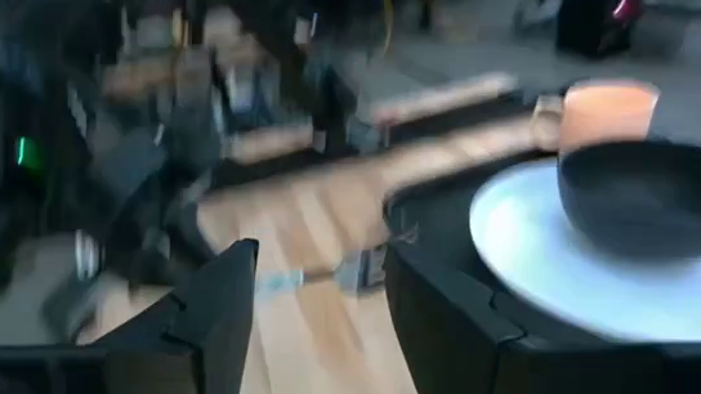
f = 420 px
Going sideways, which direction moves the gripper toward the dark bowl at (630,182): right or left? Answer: right
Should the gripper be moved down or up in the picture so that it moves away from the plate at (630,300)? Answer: up
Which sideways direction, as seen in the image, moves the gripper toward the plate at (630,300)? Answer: right
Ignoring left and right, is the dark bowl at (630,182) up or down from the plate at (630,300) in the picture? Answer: up
